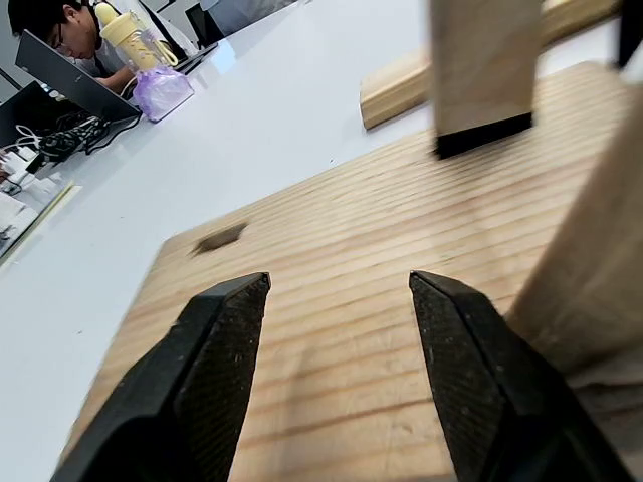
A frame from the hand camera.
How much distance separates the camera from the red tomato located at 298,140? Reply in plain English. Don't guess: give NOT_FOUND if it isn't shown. NOT_FOUND
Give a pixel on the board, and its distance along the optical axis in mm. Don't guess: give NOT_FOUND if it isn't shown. 302,222, 171 millimetres
